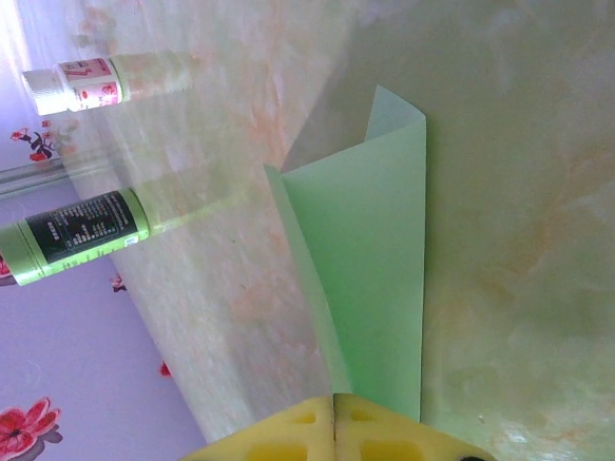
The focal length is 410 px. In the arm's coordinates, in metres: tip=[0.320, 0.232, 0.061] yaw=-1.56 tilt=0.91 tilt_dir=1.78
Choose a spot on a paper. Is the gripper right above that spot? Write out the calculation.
Paper: at (376, 265)
Spot straight below the gripper: (464, 320)
Gap right in the image ≈ -0.025 m
Gap up in the image ≈ 0.010 m
Image right, in the arm's axes = (cos(yaw), sin(yaw)) = (cos(-1.56), sin(-1.56)) = (0.011, -1.000)
Image up, in the arm's axes = (-sin(yaw), cos(yaw)) = (1.000, 0.011)
Move = gap right · image right + gap up · image up = -0.025 · (0.011, -1.000) + 0.010 · (1.000, 0.011) = (0.010, 0.025) m
New position = tip + move = (0.320, 0.232) + (0.010, 0.025) = (0.330, 0.257) m
Distance to move = √(0.010² + 0.025²) = 0.027 m
Lined up (within 0.02 m)? 0.027 ≥ 0.02, so no
